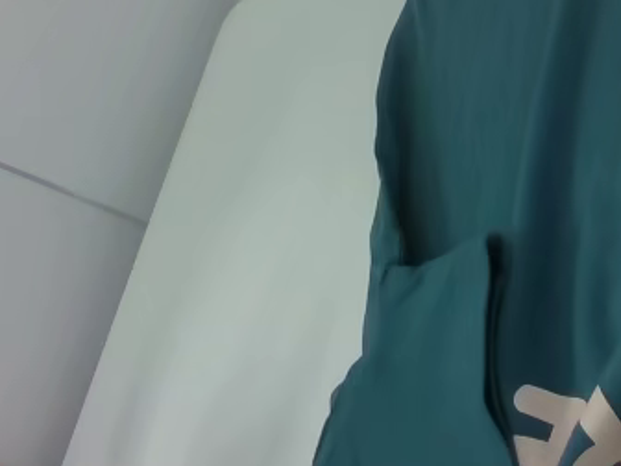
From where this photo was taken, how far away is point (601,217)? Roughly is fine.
Roughly 18 in

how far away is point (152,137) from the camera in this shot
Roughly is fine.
Roughly 41 in

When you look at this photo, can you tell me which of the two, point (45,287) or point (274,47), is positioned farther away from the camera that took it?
Point (45,287)

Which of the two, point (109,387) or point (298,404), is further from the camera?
Point (109,387)

